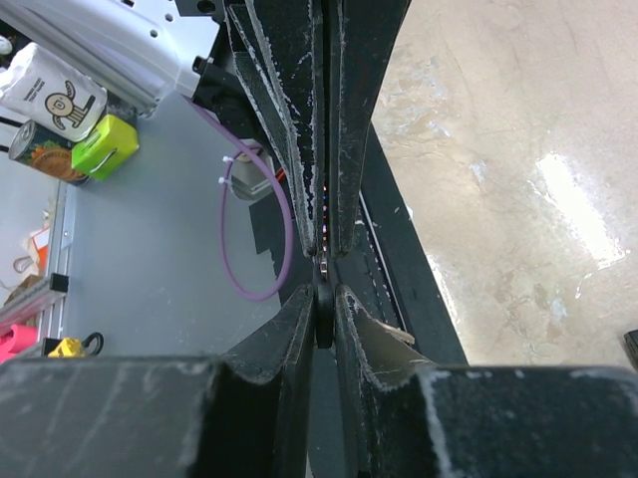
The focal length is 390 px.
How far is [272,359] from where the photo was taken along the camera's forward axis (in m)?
0.077

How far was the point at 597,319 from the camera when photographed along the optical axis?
26.0 cm

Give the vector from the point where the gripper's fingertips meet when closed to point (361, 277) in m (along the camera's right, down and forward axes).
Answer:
(0.033, 0.012, 0.211)

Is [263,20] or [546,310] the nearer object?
[263,20]

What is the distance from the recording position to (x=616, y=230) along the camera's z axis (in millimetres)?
270

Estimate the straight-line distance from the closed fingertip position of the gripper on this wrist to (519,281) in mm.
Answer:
205

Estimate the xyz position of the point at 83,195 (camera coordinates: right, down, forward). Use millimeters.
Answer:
(-445, -90, 710)

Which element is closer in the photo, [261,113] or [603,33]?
[261,113]

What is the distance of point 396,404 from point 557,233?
0.965ft

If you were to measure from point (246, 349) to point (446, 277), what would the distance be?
0.872 ft

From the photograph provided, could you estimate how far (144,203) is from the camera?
0.589 m

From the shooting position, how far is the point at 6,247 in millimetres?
1957

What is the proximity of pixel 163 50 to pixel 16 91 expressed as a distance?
407mm

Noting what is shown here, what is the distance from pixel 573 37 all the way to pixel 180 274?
1.561 ft

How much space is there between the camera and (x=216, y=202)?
19.57 inches

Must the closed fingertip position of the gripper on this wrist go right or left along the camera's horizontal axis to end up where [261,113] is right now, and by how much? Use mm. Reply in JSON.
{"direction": "left", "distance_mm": 21}

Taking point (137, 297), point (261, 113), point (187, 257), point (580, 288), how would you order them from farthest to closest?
point (137, 297) → point (187, 257) → point (580, 288) → point (261, 113)

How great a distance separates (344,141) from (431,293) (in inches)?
9.77

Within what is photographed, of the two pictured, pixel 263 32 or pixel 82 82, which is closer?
pixel 263 32

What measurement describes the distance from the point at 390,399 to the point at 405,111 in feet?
1.281

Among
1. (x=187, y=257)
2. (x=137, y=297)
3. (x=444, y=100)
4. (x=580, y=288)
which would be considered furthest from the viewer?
(x=137, y=297)

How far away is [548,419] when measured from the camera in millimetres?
31

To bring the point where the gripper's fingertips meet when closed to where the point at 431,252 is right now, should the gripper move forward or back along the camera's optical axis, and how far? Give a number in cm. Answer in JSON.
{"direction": "forward", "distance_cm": 18.6}

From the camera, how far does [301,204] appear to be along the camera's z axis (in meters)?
0.110

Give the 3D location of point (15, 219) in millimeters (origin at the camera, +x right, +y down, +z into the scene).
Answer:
(-1607, -132, 1998)

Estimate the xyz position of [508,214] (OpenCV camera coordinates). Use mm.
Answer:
(145, -24, 312)

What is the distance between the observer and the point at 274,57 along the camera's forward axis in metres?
0.088
